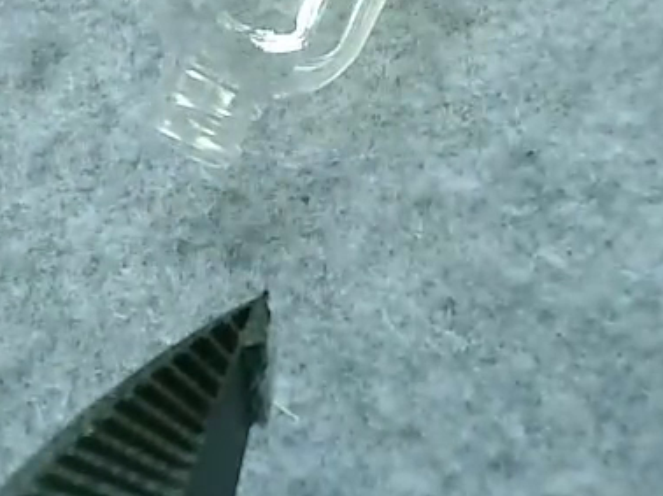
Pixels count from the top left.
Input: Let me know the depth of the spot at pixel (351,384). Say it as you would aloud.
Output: Fourteen centimetres
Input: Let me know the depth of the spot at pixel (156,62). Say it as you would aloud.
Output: Seventeen centimetres
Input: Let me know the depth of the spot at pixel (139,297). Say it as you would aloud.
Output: Sixteen centimetres
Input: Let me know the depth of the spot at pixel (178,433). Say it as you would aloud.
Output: Ten centimetres
